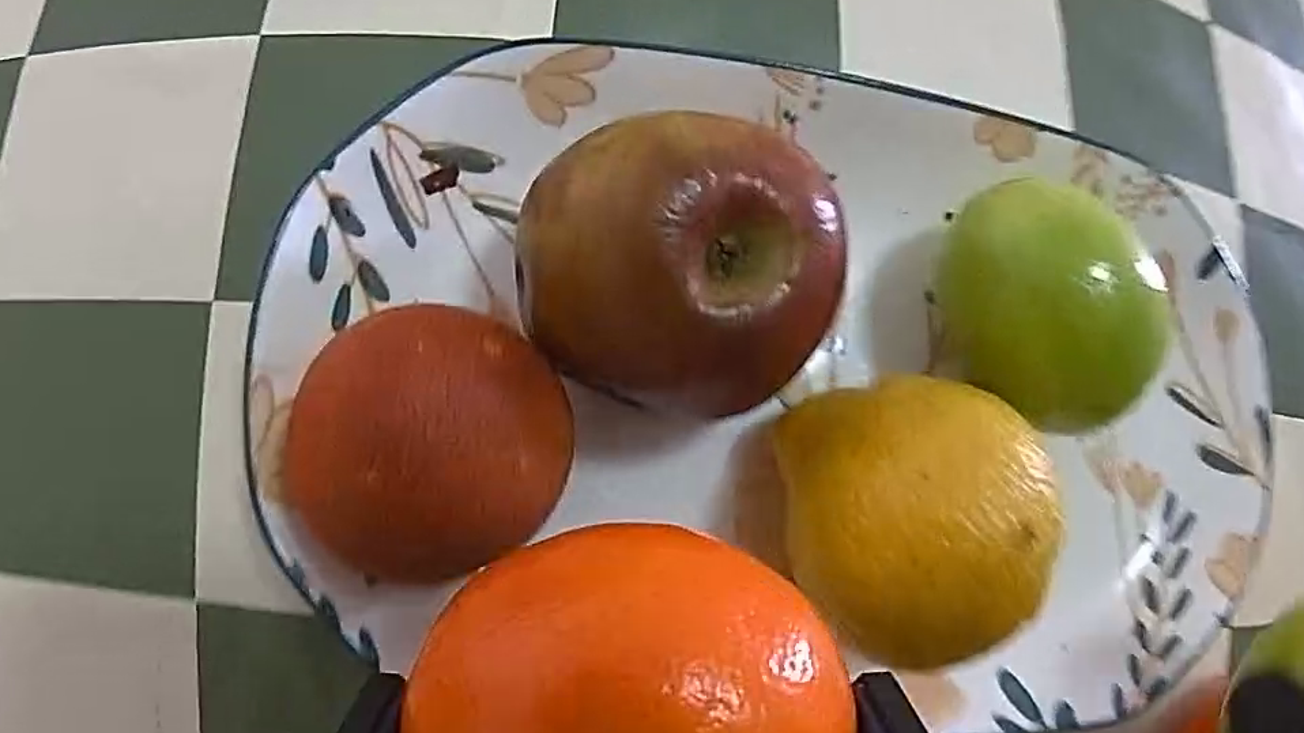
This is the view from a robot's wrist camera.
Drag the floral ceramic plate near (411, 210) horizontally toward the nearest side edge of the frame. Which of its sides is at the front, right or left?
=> left
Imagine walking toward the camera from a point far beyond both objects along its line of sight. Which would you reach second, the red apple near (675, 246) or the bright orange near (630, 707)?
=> the bright orange
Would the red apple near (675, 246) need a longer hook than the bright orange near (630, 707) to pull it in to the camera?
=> yes
